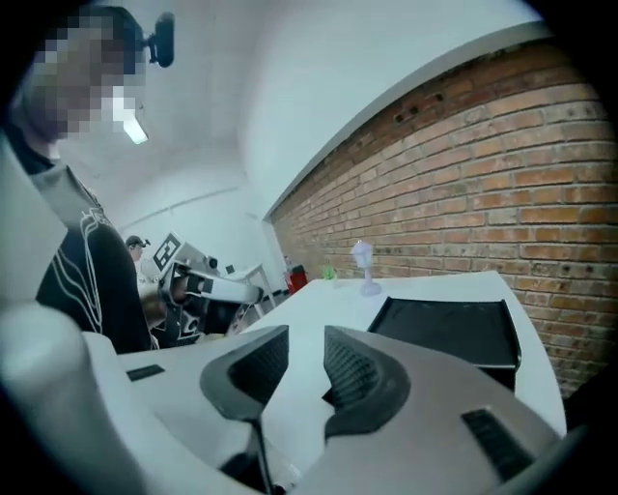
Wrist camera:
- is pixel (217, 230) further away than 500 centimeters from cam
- No.
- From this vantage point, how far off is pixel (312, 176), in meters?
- 1.047 meters.
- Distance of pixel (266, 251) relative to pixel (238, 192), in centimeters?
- 102.6 centimeters.
